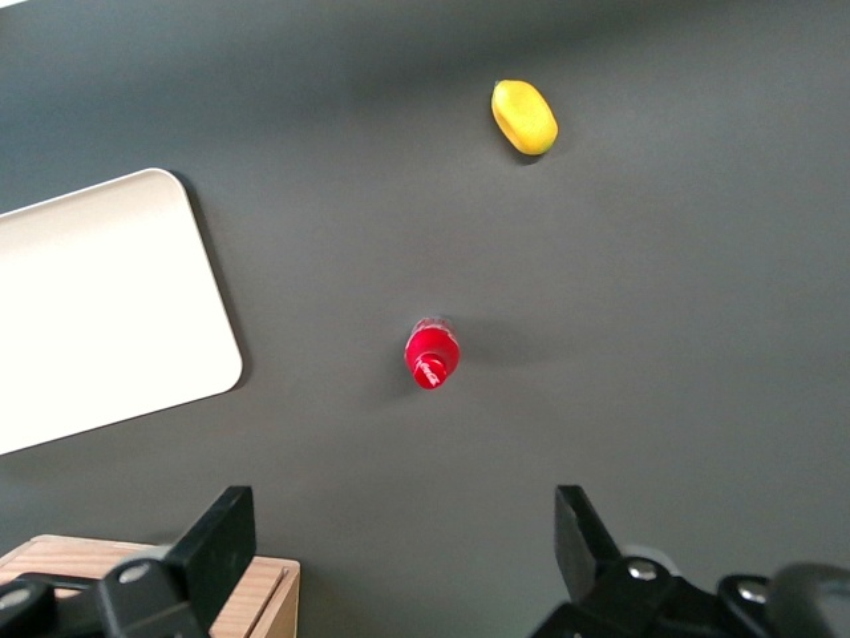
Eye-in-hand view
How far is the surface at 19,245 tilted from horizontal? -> 0°
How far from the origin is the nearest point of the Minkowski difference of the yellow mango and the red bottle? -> 19.7 cm
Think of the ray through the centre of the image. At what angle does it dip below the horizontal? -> 83°
